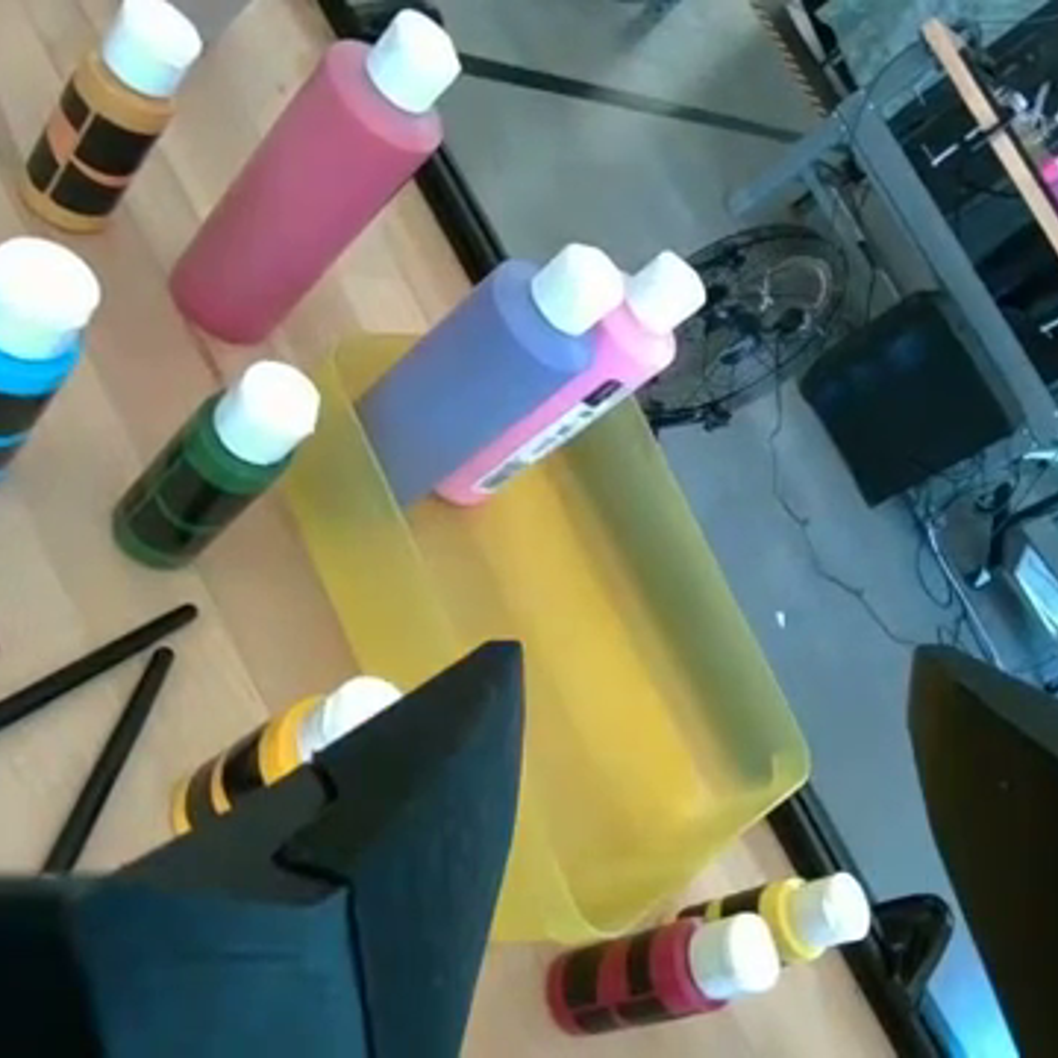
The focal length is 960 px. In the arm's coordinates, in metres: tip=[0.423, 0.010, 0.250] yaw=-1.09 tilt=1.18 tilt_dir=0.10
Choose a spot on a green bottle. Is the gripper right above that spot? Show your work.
Green bottle: at (221, 459)
Spot straight below the gripper: (29, 1026)
Error right in the image ≈ -0.020 m (as if seen from straight overhead; perspective puts the point's pixel right of the landing spot)
Error up in the image ≈ 0.152 m
Image right, in the arm's axes = (cos(yaw), sin(yaw)) = (cos(-1.09), sin(-1.09)) = (0.462, -0.887)
Image up, in the arm's axes = (-sin(yaw), cos(yaw)) = (0.887, 0.462)
Move = error right * image right + error up * image up = -0.020 * (0.462, -0.887) + 0.152 * (0.887, 0.462) = (0.126, 0.088) m
Target = tip + move = (0.423, 0.010) + (0.126, 0.088) = (0.549, 0.098) m
Length of the move = sqrt(0.126^2 + 0.088^2) = 0.154 m
Lined up (within 0.02 m)? 0.154 >= 0.02, so no
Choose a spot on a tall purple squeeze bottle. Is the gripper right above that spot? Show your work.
Tall purple squeeze bottle: at (504, 354)
Spot straight below the gripper: (29, 1026)
Error right in the image ≈ 0.047 m
Error up in the image ≈ 0.211 m
Image right, in the arm's axes = (cos(yaw), sin(yaw)) = (cos(-1.09), sin(-1.09)) = (0.462, -0.887)
Image up, in the arm's axes = (-sin(yaw), cos(yaw)) = (0.887, 0.462)
Move = error right * image right + error up * image up = 0.047 * (0.462, -0.887) + 0.211 * (0.887, 0.462) = (0.209, 0.056) m
Target = tip + move = (0.423, 0.010) + (0.209, 0.056) = (0.632, 0.066) m
Length of the move = sqrt(0.209^2 + 0.056^2) = 0.216 m
Lined up (within 0.02 m)? 0.216 >= 0.02, so no
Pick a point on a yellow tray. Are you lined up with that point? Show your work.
Yellow tray: at (568, 568)
Spot straight below the gripper: (29, 1026)
Error right in the image ≈ 0.180 m
Error up in the image ≈ 0.248 m
Image right, in the arm's axes = (cos(yaw), sin(yaw)) = (cos(-1.09), sin(-1.09)) = (0.462, -0.887)
Image up, in the arm's axes = (-sin(yaw), cos(yaw)) = (0.887, 0.462)
Move = error right * image right + error up * image up = 0.180 * (0.462, -0.887) + 0.248 * (0.887, 0.462) = (0.303, -0.045) m
Target = tip + move = (0.423, 0.010) + (0.303, -0.045) = (0.726, -0.035) m
Length of the move = sqrt(0.303^2 + (-0.045)^2) = 0.306 m
Lined up (within 0.02 m)? 0.306 >= 0.02, so no
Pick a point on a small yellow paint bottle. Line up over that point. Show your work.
Small yellow paint bottle: at (286, 739)
Spot straight below the gripper: (29, 1026)
Error right in the image ≈ 0.023 m
Error up in the image ≈ 0.069 m
Image right, in the arm's axes = (cos(yaw), sin(yaw)) = (cos(-1.09), sin(-1.09)) = (0.462, -0.887)
Image up, in the arm's axes = (-sin(yaw), cos(yaw)) = (0.887, 0.462)
Move = error right * image right + error up * image up = 0.023 * (0.462, -0.887) + 0.069 * (0.887, 0.462) = (0.072, 0.011) m
Target = tip + move = (0.423, 0.010) + (0.072, 0.011) = (0.495, 0.021) m
Length of the move = sqrt(0.072^2 + 0.011^2) = 0.073 m
Lined up before moving (within 0.02 m)? 0.073 >= 0.02, so no
